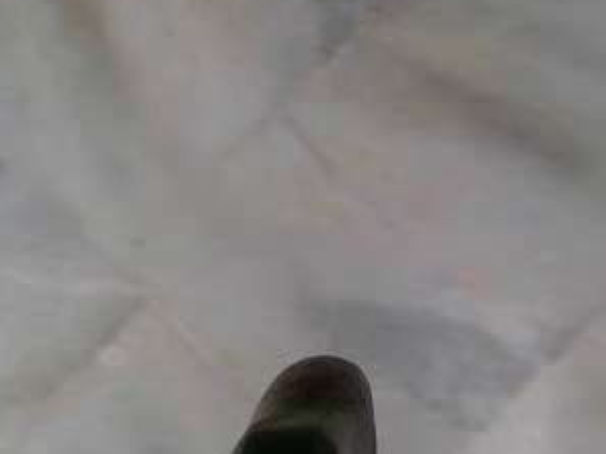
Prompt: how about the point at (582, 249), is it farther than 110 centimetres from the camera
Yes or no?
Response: No.

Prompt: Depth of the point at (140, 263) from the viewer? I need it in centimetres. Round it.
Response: 73 centimetres.

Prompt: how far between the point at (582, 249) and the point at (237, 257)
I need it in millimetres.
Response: 290 millimetres.

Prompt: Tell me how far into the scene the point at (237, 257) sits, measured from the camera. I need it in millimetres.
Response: 715 millimetres.

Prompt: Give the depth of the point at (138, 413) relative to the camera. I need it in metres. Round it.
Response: 0.69 metres.

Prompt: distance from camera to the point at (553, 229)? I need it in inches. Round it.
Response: 27 inches.

